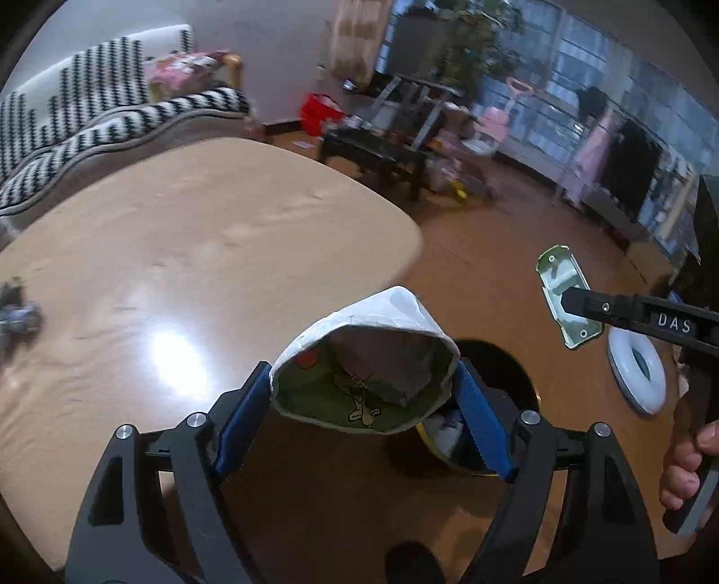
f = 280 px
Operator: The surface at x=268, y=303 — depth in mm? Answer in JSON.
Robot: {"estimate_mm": 201}
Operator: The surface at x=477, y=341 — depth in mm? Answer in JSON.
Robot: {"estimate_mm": 445}
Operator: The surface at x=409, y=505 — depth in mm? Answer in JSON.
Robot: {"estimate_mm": 453}
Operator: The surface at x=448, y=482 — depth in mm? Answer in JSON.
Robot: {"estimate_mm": 494}
